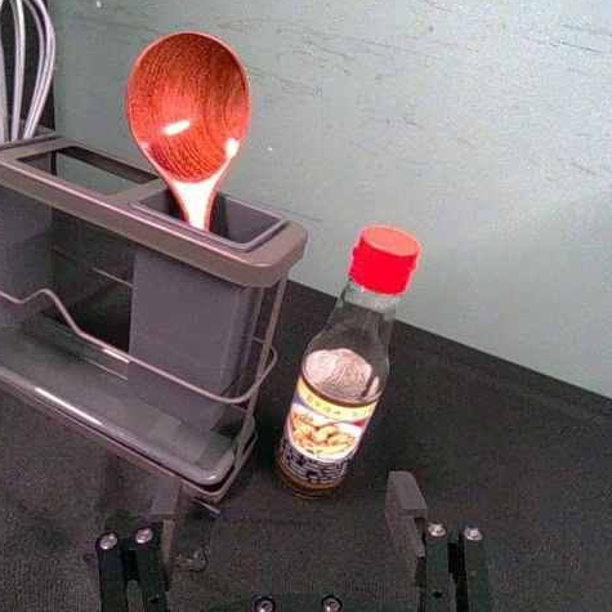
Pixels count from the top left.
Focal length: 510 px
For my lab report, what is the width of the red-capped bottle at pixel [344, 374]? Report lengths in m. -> 0.044 meters.
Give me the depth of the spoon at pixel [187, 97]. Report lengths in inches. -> 9.9 inches.
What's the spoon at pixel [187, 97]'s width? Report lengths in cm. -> 5.9 centimeters.
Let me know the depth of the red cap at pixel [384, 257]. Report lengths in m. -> 0.233 meters.
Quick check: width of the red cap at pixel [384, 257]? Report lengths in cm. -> 2.9 centimeters.
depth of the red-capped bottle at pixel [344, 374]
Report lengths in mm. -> 264 millimeters.
